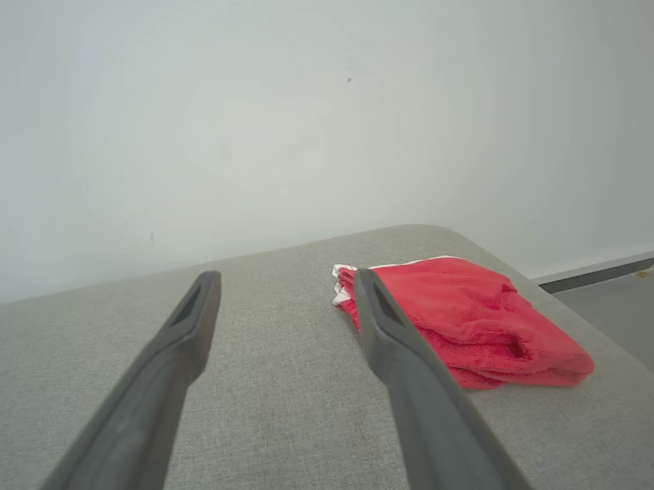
**Question:** Quick one: the dark floor at 645,313 or the spot at 137,408, which is farther out from the camera?
**Answer:** the dark floor at 645,313

**Question:** Please determine how far apart the spot at 439,50 and the dark floor at 645,313 are. [m]
**Answer:** about 0.707 metres

**Question:** does the spot at 320,314 exceed 0.73 metres in distance from the camera
**Answer:** no

**Question:** Estimate how far from the lens the spot at 50,338 is. [m]
**Answer:** about 0.314 metres

**Question:** Need depth of the spot at 43,40 from the camera. [m]
**Answer:** about 0.432 metres

**Question:** Which one is more distant from the lens: the spot at 634,337 or the spot at 439,50?
**Answer:** the spot at 634,337

